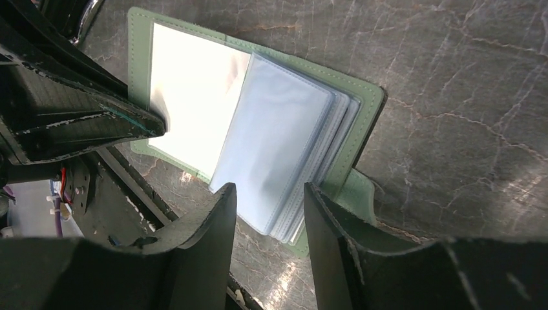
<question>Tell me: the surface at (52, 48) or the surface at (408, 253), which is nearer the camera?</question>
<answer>The surface at (408, 253) is nearer the lens.</answer>
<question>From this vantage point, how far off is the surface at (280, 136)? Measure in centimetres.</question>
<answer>About 15.6 centimeters.</answer>
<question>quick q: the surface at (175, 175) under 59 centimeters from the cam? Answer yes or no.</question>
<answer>yes</answer>
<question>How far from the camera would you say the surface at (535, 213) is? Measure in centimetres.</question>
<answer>The camera is 10.3 centimeters from the surface at (535, 213).</answer>
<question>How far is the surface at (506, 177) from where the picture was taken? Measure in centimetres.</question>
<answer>Maybe 10.7 centimeters.</answer>
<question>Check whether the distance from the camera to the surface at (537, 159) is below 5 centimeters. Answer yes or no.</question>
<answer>no</answer>
